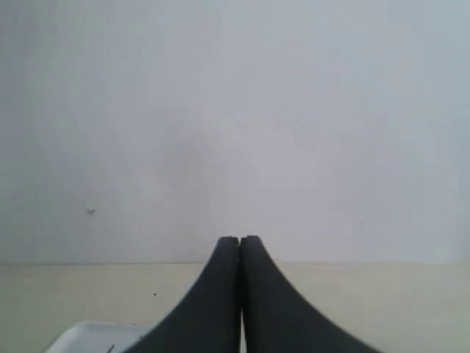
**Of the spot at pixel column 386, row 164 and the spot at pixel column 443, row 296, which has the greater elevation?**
The spot at pixel column 386, row 164

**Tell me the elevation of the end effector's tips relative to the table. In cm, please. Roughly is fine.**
30 cm

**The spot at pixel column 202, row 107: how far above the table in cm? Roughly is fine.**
32 cm

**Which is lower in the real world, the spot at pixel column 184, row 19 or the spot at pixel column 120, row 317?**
The spot at pixel column 120, row 317

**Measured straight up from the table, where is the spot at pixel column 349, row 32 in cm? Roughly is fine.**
42 cm

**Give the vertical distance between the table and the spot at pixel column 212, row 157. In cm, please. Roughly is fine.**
23 cm

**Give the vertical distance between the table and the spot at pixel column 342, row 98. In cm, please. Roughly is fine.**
31 cm

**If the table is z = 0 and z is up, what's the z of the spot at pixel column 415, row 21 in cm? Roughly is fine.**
42 cm

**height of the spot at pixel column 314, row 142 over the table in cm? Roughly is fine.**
24 cm

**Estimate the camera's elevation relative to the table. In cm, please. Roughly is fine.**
36 cm

